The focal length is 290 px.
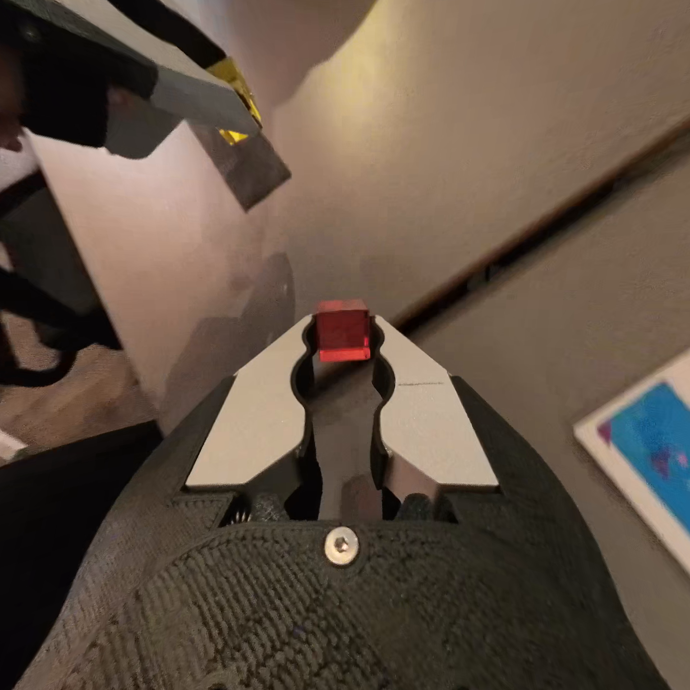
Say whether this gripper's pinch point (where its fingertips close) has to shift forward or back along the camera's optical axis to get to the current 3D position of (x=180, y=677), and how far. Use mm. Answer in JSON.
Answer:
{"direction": "back", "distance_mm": 116}

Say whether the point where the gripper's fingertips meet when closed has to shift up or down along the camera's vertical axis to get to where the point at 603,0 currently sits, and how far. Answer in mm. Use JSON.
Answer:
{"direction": "up", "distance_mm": 245}

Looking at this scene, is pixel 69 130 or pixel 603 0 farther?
pixel 603 0

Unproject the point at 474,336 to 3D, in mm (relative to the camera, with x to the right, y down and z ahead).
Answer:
(91, -6, 203)

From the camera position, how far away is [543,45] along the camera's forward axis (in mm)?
219

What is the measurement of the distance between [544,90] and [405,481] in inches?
11.58

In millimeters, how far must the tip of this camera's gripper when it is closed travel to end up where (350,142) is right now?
165

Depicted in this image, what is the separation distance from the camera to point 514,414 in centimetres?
19.1

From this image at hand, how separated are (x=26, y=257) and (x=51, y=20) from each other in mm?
727

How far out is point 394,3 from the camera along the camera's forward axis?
0.806 ft

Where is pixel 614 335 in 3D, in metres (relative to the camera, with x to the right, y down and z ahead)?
(0.177, -0.006, 0.190)

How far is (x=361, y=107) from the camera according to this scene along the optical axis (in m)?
0.233

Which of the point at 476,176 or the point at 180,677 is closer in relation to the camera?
the point at 180,677

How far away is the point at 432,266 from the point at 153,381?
222 mm

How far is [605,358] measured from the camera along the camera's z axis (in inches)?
7.42

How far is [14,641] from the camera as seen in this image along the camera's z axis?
0.157 metres

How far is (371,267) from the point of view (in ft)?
0.688

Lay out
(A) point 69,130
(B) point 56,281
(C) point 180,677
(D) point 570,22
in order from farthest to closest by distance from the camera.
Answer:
(B) point 56,281, (D) point 570,22, (A) point 69,130, (C) point 180,677

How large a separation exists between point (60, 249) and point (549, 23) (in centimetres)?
76.2

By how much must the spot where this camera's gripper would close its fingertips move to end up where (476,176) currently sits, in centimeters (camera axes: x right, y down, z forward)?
(9.6, -10.8, 5.6)

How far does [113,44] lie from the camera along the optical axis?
103 millimetres

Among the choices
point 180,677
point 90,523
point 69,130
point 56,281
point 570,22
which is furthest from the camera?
point 56,281

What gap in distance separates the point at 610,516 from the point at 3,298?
0.625 metres

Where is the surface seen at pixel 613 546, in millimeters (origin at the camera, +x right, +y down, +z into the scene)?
(159, 119, 171)

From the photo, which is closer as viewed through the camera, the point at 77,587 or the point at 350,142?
the point at 77,587

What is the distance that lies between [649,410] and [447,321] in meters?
0.132

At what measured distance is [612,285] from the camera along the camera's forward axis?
195 mm
